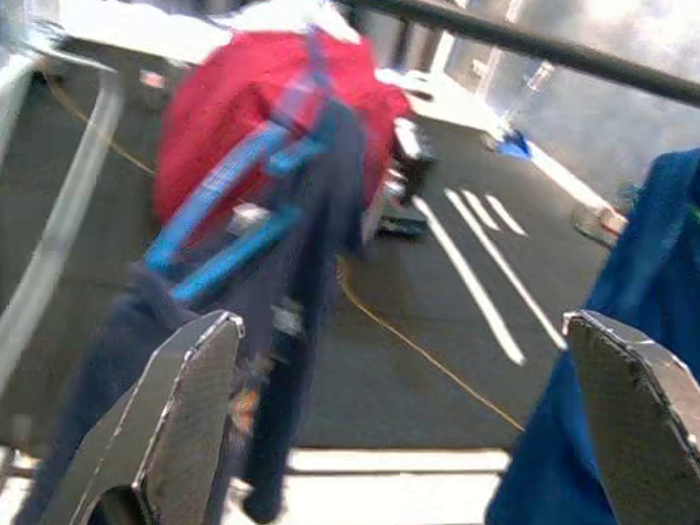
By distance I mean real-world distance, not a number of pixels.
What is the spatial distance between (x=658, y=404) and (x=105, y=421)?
0.080 m

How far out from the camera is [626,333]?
9.5 cm

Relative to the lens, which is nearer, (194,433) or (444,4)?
(194,433)

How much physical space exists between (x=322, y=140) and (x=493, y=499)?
1.270ft

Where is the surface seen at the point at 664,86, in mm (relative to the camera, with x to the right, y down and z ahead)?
(214, -120, 365)

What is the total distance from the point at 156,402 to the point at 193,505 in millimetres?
19

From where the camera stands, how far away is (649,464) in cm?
8.0

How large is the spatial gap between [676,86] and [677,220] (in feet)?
0.316

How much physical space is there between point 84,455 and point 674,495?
3.16 inches

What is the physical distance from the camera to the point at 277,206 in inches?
14.27

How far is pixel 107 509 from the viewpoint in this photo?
0.067m

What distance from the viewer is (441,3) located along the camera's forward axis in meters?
0.335

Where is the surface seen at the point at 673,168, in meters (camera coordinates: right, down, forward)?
(0.244, -0.071, 0.406)

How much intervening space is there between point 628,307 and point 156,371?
0.406 m

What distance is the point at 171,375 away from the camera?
0.084m

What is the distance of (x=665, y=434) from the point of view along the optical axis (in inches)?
3.00

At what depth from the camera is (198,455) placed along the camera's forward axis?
0.089 m

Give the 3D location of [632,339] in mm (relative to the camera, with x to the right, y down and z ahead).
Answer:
(48, 13, 92)

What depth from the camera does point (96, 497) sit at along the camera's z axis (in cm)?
6.7

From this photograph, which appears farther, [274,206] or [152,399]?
[274,206]
